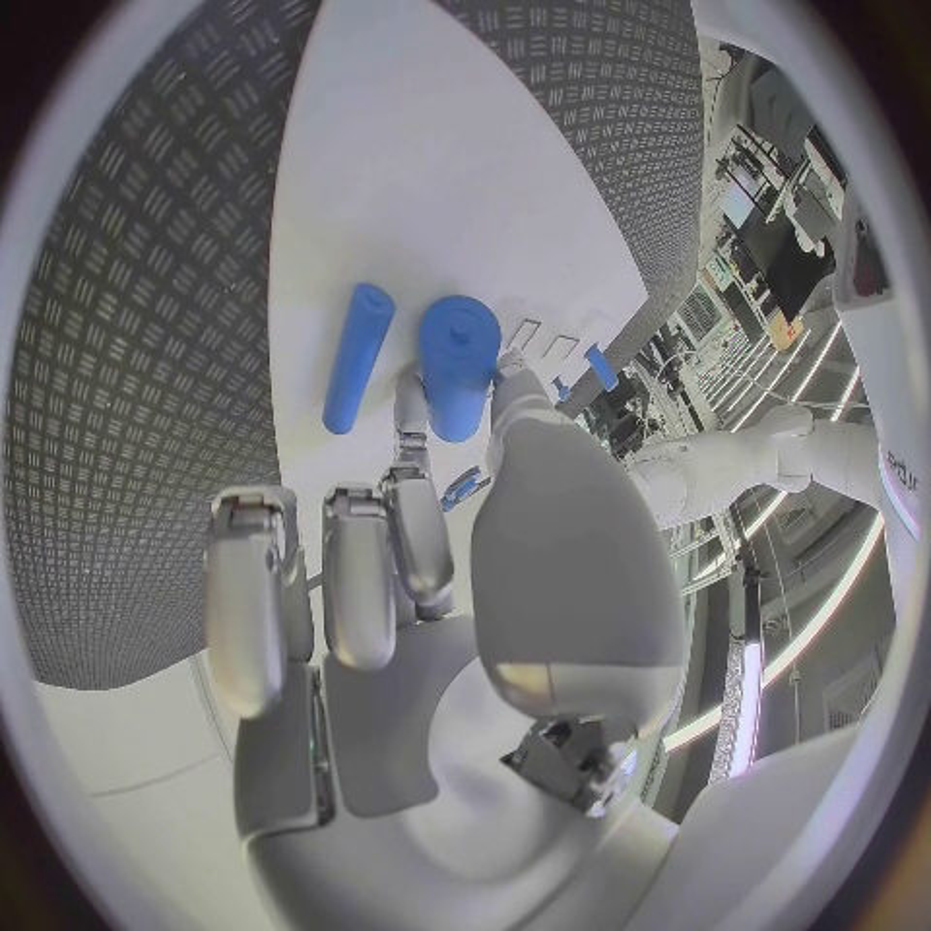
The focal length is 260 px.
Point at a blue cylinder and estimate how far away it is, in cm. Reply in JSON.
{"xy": [369, 311], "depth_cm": 7.2}
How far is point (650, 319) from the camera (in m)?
0.37
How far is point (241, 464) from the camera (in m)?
0.10
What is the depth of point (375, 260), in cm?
7.5
